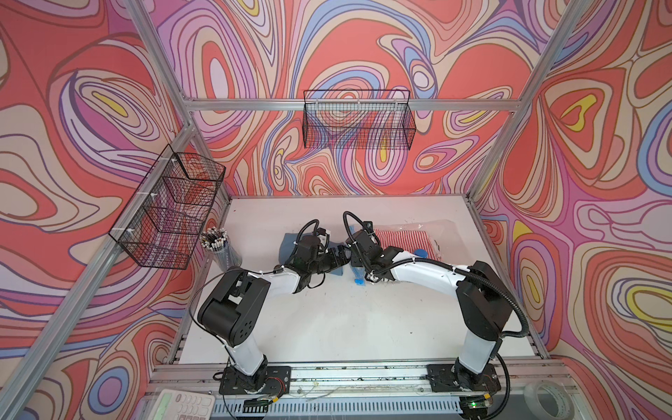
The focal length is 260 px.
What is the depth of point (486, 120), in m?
0.983
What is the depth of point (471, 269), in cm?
51.2
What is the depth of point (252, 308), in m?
0.477
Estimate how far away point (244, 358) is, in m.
0.574
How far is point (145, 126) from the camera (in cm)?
74.8
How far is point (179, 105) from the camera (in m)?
0.885
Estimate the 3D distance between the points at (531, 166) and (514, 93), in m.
0.265
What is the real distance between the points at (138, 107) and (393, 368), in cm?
106.1
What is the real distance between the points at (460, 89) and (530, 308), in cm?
80.7
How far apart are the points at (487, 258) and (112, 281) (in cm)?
122.3
